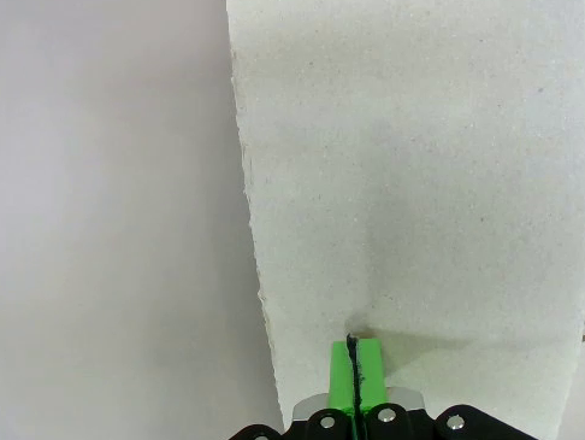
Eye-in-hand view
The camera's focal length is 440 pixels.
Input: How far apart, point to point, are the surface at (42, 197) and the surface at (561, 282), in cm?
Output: Just about 28.6cm.
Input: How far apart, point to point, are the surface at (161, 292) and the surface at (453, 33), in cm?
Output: Just about 21.7cm.
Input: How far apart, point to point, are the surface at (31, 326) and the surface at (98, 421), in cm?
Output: Just about 9.4cm.
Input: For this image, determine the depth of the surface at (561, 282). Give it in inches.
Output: About 4.9in from the camera.
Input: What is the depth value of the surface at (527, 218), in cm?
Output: It's about 12.3cm away.
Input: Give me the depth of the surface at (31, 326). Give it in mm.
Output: That's 288mm.
